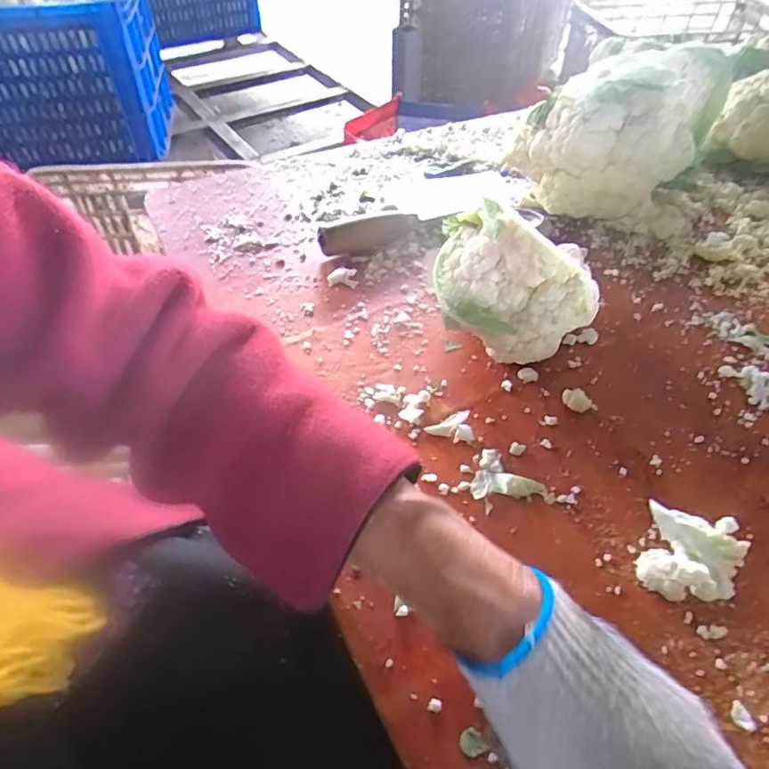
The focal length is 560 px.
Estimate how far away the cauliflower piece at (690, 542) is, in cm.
30.7
